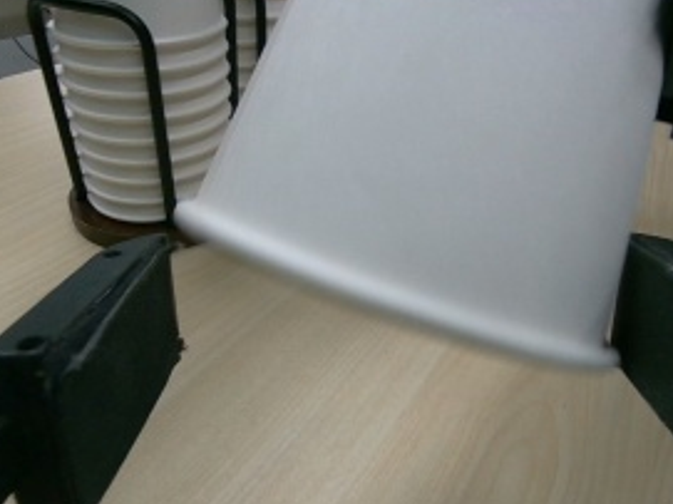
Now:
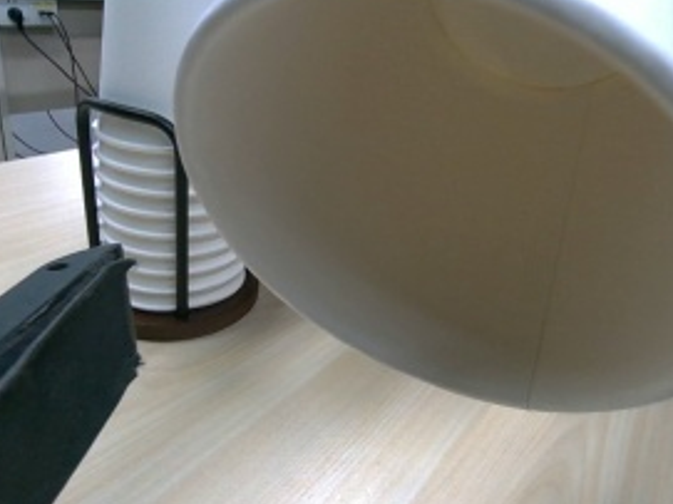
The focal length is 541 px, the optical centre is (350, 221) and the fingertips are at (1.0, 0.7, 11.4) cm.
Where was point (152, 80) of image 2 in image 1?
out of view
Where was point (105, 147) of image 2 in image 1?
[65, 49]
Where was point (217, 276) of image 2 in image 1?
[203, 183]
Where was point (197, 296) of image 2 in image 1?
[184, 205]
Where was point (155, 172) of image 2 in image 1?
[123, 71]
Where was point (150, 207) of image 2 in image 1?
[123, 111]
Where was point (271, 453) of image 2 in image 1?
[262, 366]
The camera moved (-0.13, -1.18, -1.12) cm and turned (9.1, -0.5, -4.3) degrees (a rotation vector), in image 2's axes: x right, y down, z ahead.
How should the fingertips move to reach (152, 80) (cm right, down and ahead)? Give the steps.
In image 1: out of view, so can't triangulate
Depth by eye ≈ 25.7 cm
Right of the camera = (x − centre x) × depth ÷ focal length = (152 − 350) × 25.7 ÷ 541 = -9.4 cm
Down from the camera = (y − centre y) × depth ÷ focal length = (80 − 221) × 25.7 ÷ 541 = -6.7 cm
From the fingertips = (right, down, depth) − fingertips = (-9.4, -6.7, 25.7) − (1.0, 0.7, 11.4) = (-10.4, -7.4, 14.3) cm
Is that point where the fingertips would close? no
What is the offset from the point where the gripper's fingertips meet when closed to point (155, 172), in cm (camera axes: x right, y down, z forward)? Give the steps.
In image 1: (123, 71)
Lens distortion: small
Corrected for the turn = (123, 71) rotated by (-9.1, 0.5, 4.3) degrees = (144, 145)
Parallax in y = 145 − 172 = -27 px
Pixels from centre = 145 − 221 = -76 px
Depth = (focal length × move down − pixels from centre × move ahead) ÷ parallax = (541 × (-1.18) − (-76) × (-1.12)) ÷ (-27) = (-638.38 − 85.12) ÷ (-27) = -723.5 ÷ (-27) = 26.8 cm
Right of the camera = (x − centre x) × depth ÷ focal length = (155 − 350) × 26.8 ÷ 541 = -9.7 cm
Down from the camera = (y − centre y) × depth ÷ focal length = (172 − 221) × 26.8 ÷ 541 = -2.4 cm
From the fingertips = (right, down, depth) − fingertips = (-9.7, -2.4, 26.8) − (1.0, 0.7, 11.4) = (-10.7, -3.1, 15.4) cm
Is that point where the fingertips would close? no
